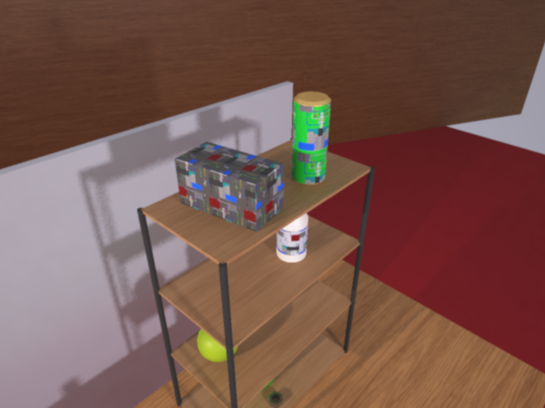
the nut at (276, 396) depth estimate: 856 millimeters
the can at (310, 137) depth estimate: 607 millimeters
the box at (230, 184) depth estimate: 538 millimeters
